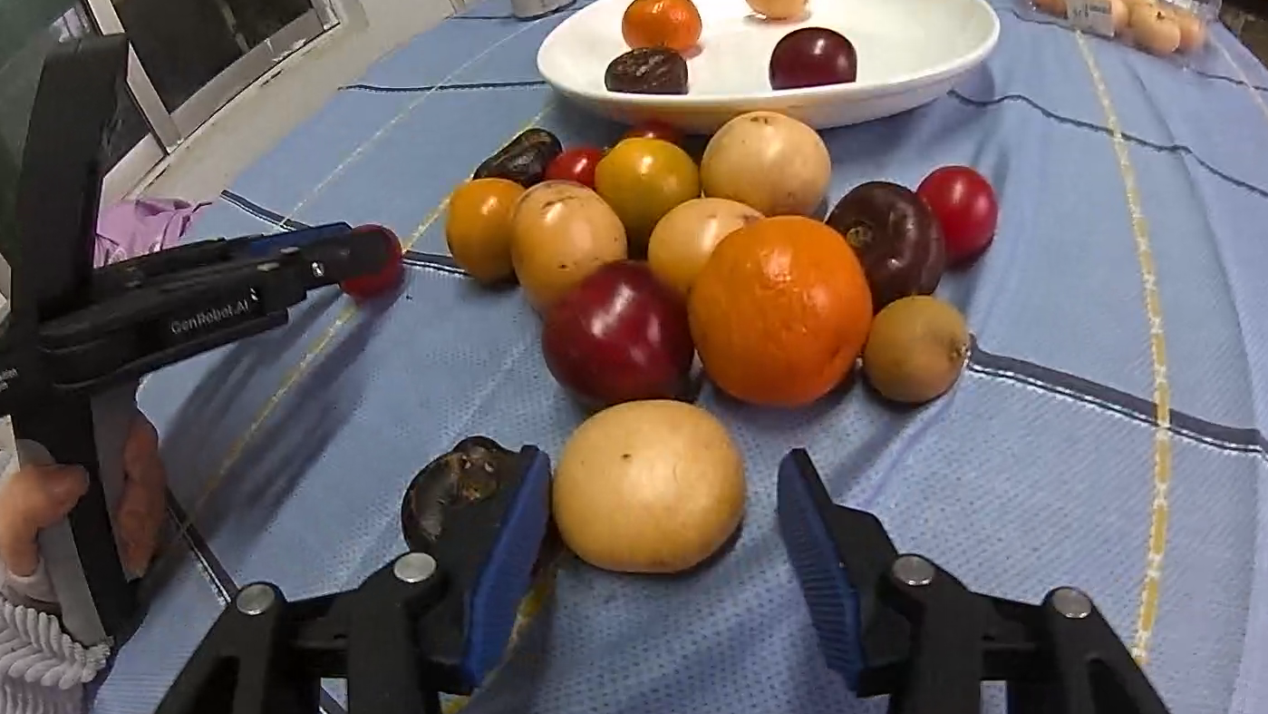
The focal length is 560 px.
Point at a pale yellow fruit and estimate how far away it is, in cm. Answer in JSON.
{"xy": [649, 486], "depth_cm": 11.1}
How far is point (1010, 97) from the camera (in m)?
0.22
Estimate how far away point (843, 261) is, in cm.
12.5
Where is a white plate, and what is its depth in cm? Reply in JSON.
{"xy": [934, 83], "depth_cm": 18.8}
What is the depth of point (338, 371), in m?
0.20
